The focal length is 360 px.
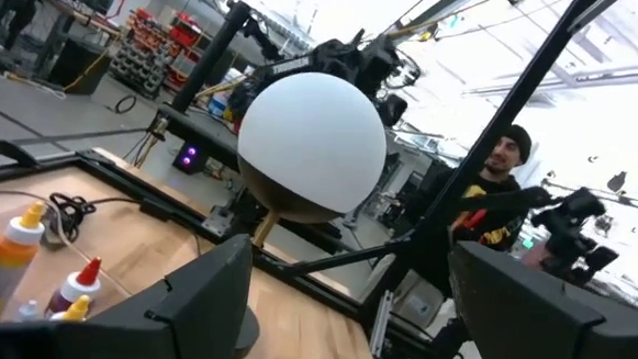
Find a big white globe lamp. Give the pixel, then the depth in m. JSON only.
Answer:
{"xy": [311, 143], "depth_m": 0.471}

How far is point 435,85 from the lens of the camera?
4926mm

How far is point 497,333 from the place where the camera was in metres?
0.082

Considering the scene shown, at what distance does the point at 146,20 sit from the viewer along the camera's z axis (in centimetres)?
449.0

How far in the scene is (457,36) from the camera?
15.699ft

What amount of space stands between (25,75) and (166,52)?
1.492 meters

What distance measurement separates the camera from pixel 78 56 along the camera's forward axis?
154.28 inches

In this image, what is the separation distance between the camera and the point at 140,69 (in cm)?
457.4

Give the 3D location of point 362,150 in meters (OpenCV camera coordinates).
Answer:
(0.060, -0.038, 0.486)

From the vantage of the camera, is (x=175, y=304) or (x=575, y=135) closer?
(x=175, y=304)

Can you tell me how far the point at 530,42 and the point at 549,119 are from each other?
3.389ft

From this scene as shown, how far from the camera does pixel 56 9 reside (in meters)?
3.763

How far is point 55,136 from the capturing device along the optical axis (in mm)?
2827

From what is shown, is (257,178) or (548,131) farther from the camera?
(548,131)

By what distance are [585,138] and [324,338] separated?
16.202ft

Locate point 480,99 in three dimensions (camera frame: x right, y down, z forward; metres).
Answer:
(2.208, -1.094, 4.853)

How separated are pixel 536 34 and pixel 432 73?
50.52 inches

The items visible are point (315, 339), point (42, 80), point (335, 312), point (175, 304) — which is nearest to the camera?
point (175, 304)
